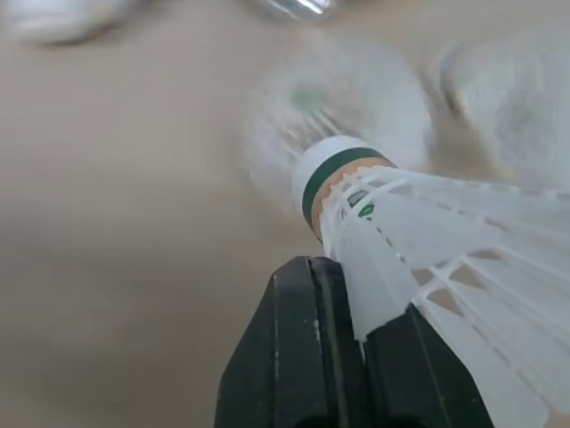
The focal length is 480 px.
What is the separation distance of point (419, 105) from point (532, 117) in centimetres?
4.1

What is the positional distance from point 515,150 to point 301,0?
174 mm

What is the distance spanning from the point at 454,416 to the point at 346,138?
0.094 meters

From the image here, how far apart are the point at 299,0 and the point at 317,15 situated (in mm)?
14

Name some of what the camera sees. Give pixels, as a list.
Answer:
- shuttlecock (429, 239)

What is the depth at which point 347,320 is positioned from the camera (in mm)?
68

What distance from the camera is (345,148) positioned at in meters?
0.130

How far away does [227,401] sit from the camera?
6.0cm

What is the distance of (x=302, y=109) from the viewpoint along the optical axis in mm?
178

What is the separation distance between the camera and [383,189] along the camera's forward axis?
4.35 inches

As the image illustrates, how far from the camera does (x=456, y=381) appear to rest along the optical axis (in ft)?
0.204

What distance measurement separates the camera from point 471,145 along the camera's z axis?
0.184 metres

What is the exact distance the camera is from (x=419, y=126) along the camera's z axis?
179mm

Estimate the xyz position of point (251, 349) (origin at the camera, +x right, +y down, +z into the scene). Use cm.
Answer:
(-0.5, 1.8, 6.5)

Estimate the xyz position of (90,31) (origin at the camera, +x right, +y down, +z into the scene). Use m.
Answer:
(-0.118, -0.110, 0.290)
